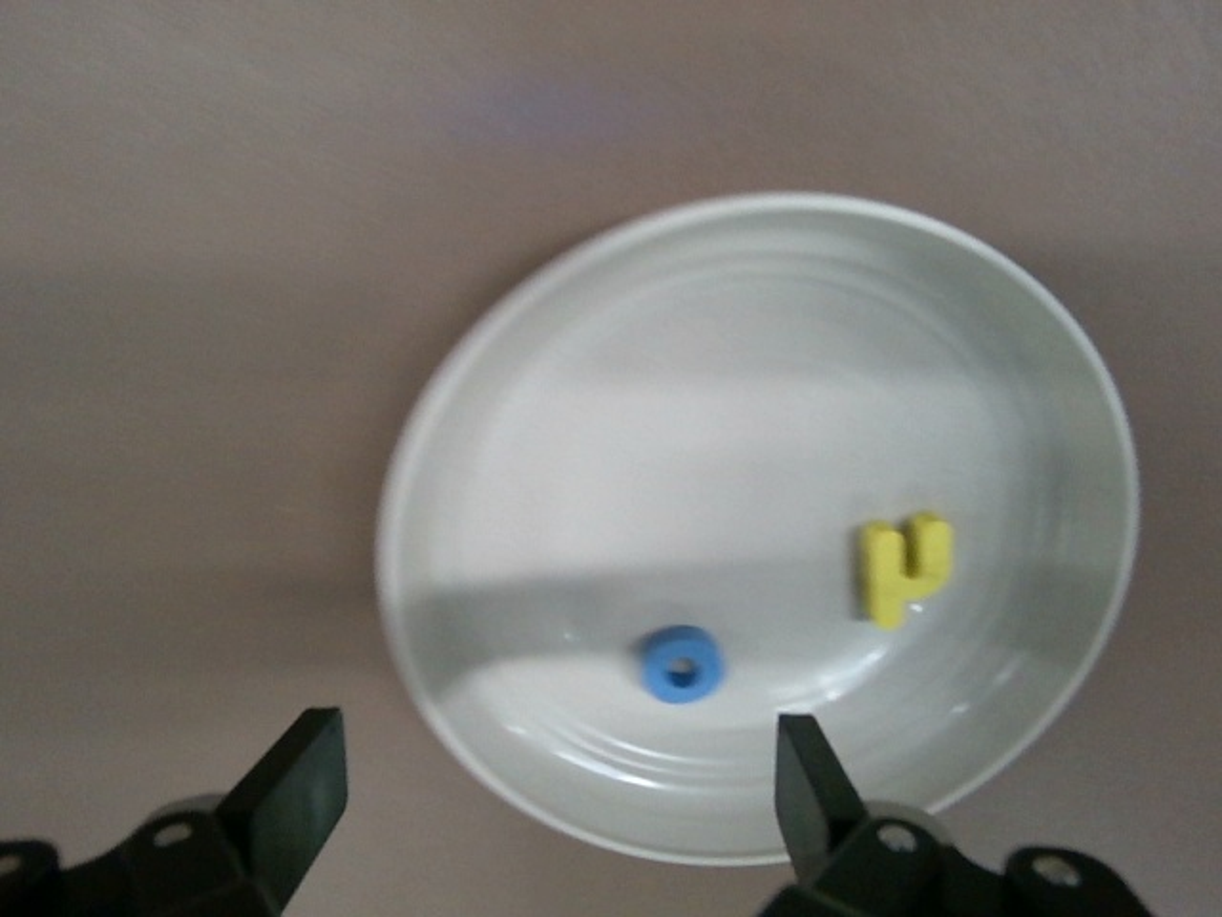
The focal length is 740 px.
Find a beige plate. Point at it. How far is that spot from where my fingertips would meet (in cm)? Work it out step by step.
Where the fingertips would meet: pixel (567, 730), depth ~ 16.4 cm
Beige plate: pixel (573, 383), depth ~ 19.5 cm
Forward = object depth - fingertip depth = 19.5 - 16.4 = 3.1 cm
Right of the fingertips ~ 0.0 cm
Down from the fingertips ~ -8.0 cm
Total distance = sqrt(forward**2 + right**2 + down**2) = sqrt(3.1**2 + 0.0**2 + (-8.0)**2) = 8.6 cm
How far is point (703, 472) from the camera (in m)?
0.207
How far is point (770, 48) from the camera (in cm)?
17.2
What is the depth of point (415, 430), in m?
0.176
